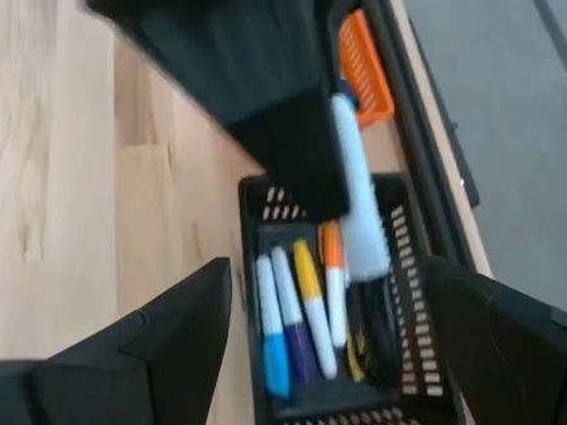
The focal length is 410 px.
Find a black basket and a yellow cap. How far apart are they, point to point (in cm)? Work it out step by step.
Black basket: at (340, 401), depth ≈ 25.9 cm
Yellow cap: at (303, 259), depth ≈ 27.9 cm
Offset across the image ≈ 8.9 cm
Depth offset = 27.9 − 25.9 = 2.0 cm
Straight-line distance = √(offset across the image² + depth offset²) = √(8.9² + 2.0²) = 9.1 cm
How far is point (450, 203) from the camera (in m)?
0.311
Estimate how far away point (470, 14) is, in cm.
170.9
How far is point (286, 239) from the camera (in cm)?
29.3
